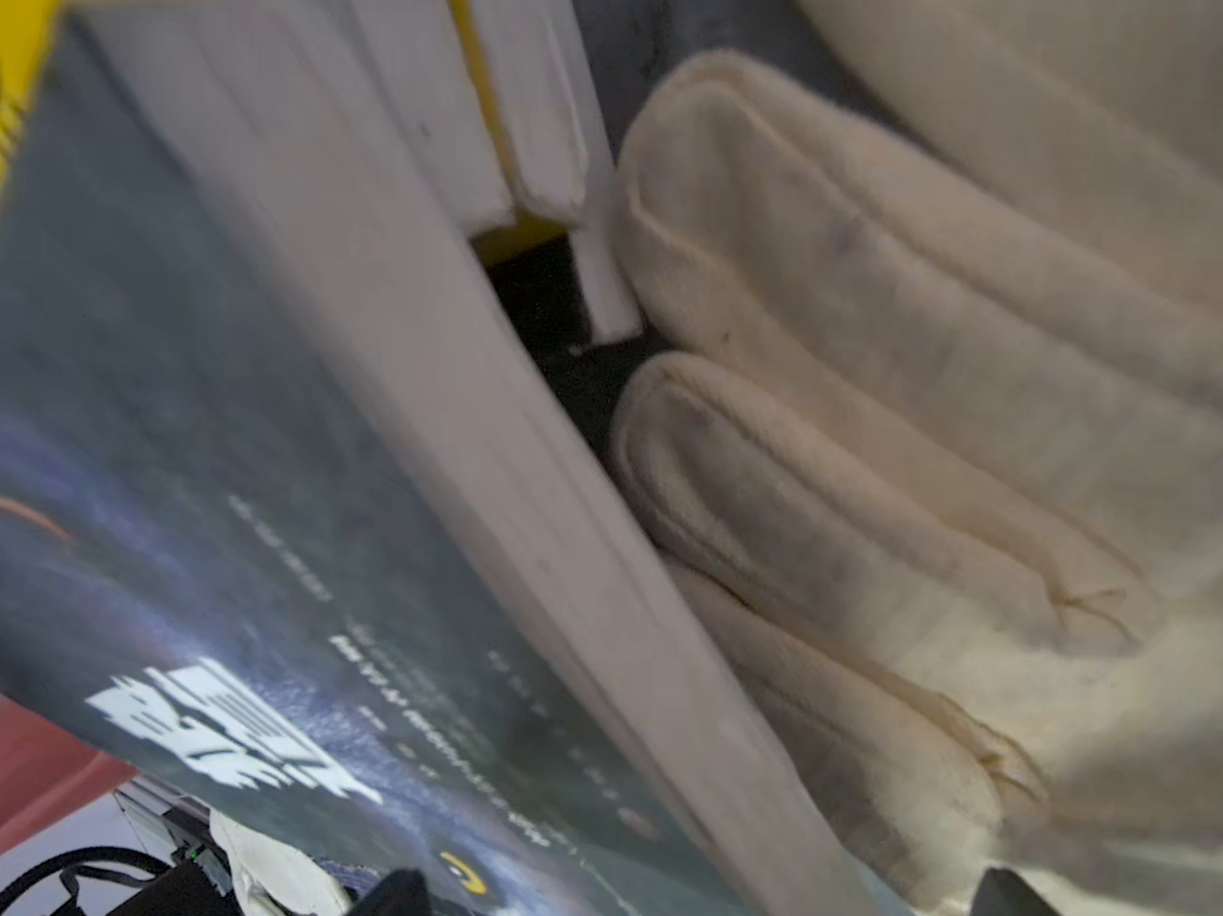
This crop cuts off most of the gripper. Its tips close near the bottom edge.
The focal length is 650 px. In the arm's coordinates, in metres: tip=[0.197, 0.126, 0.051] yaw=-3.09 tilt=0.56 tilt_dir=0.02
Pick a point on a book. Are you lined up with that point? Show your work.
Book: pixel (256, 520)
Where the gripper would land: (687, 910)
Gap right in the picture ~ -0.042 m
Gap up in the picture ~ 0.057 m
Picture right, in the arm's axes = (cos(yaw), sin(yaw)) = (cos(-3.09), sin(-3.09)) = (-0.999, -0.052)
Picture up, in the arm's axes = (-sin(yaw), cos(yaw)) = (0.052, -0.999)
Move = gap right * picture right + gap up * picture up = -0.042 * (-0.999, -0.052) + 0.057 * (0.052, -0.999) = (0.045, -0.055) m
New position = tip + move = (0.197, 0.126) + (0.045, -0.055) = (0.242, 0.071) m
Distance to move = sqrt(0.045**2 + (-0.055)**2) = 0.071 m
Lined up (within 0.02 m)? 0.071 >= 0.02, so no
